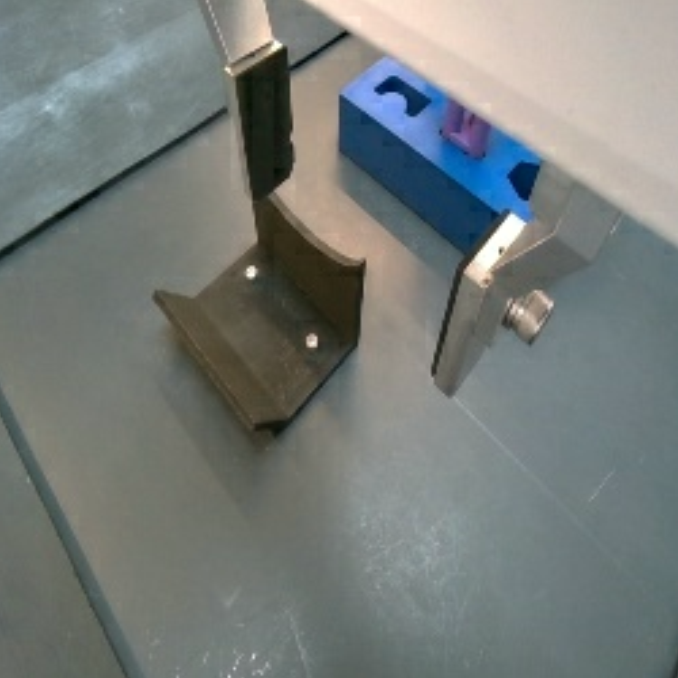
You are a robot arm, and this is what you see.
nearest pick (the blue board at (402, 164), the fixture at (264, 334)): fixture
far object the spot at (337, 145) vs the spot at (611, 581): spot at (337, 145)
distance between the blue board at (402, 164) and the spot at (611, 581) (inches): 11.5
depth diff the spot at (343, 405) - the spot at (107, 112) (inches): -3.7
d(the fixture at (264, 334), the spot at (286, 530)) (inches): 4.6
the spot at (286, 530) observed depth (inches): 11.0
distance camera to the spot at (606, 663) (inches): 9.9
